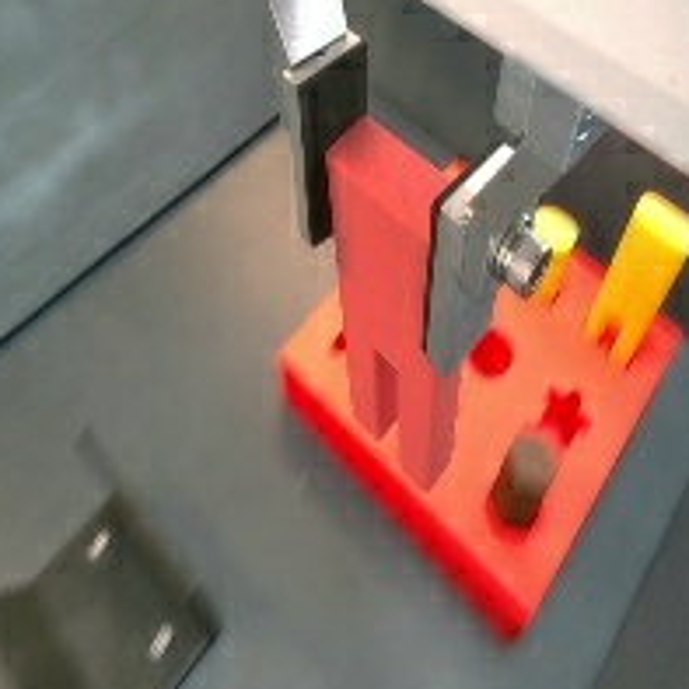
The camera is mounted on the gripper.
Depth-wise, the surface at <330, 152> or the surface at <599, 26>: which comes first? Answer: surface at <599, 26>
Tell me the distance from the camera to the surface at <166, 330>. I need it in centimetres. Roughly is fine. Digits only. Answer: 50
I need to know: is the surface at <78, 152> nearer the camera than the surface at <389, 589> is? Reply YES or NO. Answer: NO.
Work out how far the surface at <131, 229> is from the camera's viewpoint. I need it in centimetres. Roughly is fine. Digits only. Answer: 55
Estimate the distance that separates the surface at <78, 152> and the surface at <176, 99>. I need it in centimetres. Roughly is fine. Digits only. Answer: 10
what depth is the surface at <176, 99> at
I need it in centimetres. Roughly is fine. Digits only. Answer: 57
